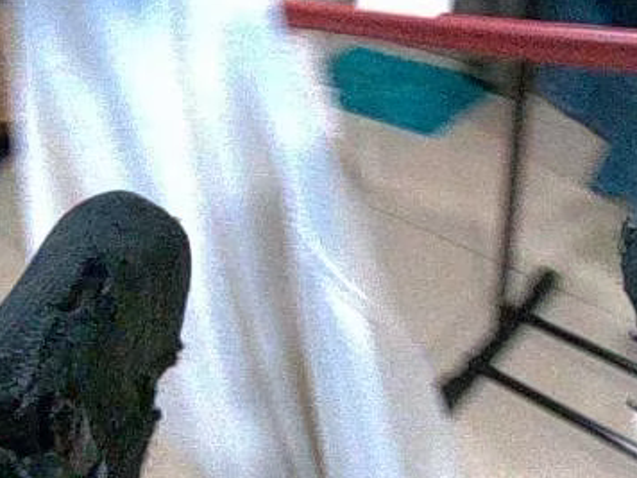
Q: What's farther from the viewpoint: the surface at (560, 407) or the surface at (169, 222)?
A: The surface at (560, 407), it's more distant.
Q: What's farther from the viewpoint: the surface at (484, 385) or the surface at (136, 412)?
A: The surface at (484, 385), it's more distant.
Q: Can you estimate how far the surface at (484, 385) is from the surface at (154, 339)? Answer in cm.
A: About 105.3cm apart.
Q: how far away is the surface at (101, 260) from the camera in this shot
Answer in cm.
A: 7.9cm, roughly.
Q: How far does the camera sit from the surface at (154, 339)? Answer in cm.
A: Maybe 8.8cm.
